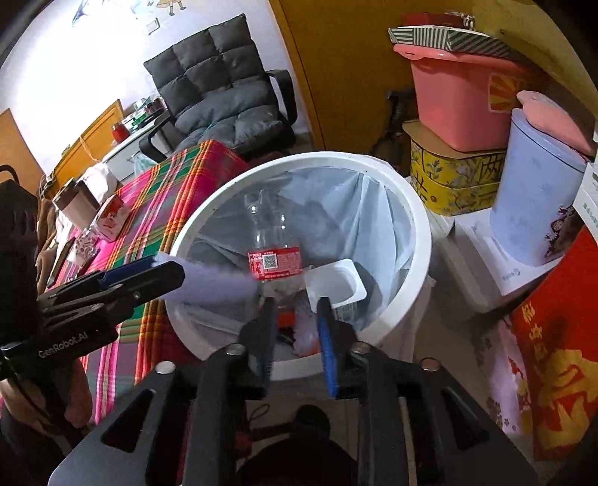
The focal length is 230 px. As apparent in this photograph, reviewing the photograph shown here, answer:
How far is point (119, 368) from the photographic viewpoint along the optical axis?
151 mm

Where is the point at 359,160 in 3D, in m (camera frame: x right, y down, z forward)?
(0.069, -0.091, 0.220)

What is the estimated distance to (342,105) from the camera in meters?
0.453

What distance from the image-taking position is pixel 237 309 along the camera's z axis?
0.209 metres

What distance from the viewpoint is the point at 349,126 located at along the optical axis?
1.625 feet

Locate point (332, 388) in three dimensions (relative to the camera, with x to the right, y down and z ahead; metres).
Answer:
(0.013, 0.045, 0.064)

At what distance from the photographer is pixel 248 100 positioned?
2.229ft

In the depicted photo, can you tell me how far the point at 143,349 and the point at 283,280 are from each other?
15.7cm

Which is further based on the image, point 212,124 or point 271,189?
point 212,124

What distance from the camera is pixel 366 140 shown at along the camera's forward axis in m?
0.525

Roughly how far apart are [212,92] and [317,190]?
752 millimetres

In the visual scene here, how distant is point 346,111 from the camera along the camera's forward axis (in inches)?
18.32

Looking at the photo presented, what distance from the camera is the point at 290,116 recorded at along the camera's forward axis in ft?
2.286

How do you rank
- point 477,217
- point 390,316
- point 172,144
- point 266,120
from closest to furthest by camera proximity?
point 390,316, point 477,217, point 266,120, point 172,144

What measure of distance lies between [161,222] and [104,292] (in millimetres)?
206

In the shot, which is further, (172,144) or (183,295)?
(172,144)

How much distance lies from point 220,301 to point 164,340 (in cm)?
6.5
